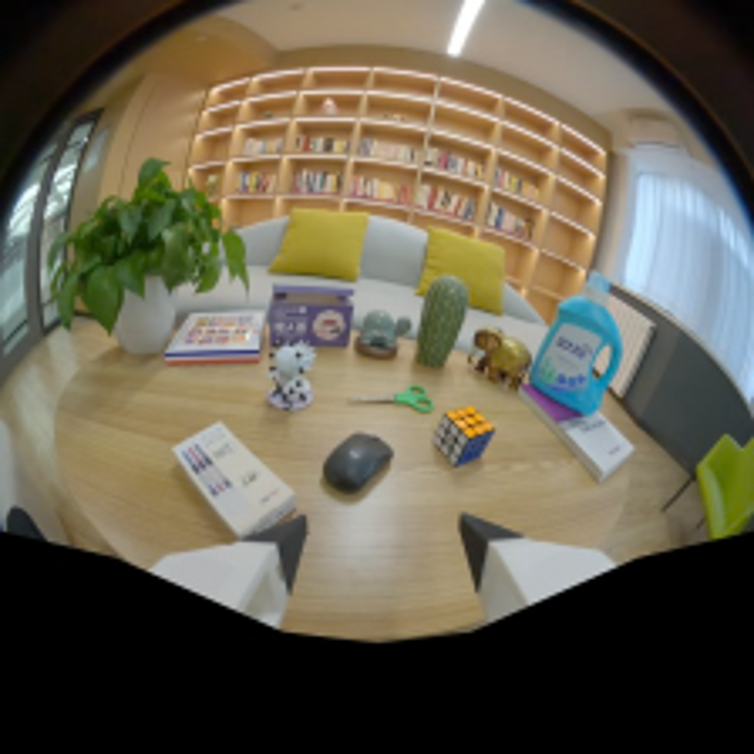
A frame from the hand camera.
**Measure the straight-line distance from the blue detergent bottle at (584, 351) to the spotted toy dog at (291, 378).
(A) 50 centimetres
(B) 24 centimetres**
A

**how far between the scissors at (402, 398) and the white pot at (146, 318)
(A) 48 centimetres
(B) 222 centimetres
(C) 103 centimetres
(D) 22 centimetres**
A

**What would you say the width of the grey computer mouse is?
(A) 8 centimetres
(B) 5 centimetres**
B

**Estimate the distance from the camera to the grey computer mouse.
(A) 18 centimetres
(B) 6 centimetres
(C) 11 centimetres
(D) 31 centimetres**
D

**Could you check which is nearer to the camera, the spotted toy dog or the purple rectangular case?
(A) the purple rectangular case
(B) the spotted toy dog**
B

